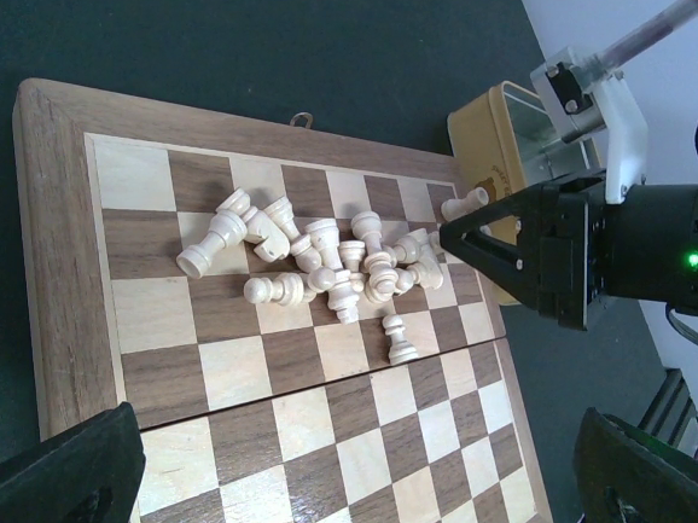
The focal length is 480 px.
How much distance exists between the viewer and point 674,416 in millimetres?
582

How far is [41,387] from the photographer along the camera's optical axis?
166 mm

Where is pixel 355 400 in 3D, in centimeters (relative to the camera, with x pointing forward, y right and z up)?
(24.4, 0.4, -7.2)

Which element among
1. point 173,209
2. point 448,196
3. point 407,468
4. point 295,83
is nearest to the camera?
point 173,209

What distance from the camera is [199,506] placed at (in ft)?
0.595

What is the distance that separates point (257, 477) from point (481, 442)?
0.527ft

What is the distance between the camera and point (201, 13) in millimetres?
283

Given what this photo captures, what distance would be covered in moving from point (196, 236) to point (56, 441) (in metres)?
0.145

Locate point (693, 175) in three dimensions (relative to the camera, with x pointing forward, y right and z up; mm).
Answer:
(591, 438, 109)

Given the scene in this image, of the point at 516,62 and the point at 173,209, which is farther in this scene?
the point at 516,62

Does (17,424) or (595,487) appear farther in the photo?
(17,424)

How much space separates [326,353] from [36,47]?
0.195m

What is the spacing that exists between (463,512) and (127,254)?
23.1 centimetres

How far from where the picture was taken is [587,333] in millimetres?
494

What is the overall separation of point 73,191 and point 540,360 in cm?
38.2

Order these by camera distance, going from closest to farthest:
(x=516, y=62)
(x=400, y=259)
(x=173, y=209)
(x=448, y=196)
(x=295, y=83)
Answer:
(x=173, y=209) → (x=400, y=259) → (x=295, y=83) → (x=448, y=196) → (x=516, y=62)

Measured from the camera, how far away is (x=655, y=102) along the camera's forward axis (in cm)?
60.2

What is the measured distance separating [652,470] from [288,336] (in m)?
0.177

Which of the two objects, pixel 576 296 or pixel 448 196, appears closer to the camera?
pixel 576 296

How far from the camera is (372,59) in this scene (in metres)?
0.382

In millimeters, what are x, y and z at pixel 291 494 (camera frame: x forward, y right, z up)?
(207, -25, -104)

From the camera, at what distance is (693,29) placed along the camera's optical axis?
56.3 centimetres

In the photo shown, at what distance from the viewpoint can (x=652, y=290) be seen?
0.212m
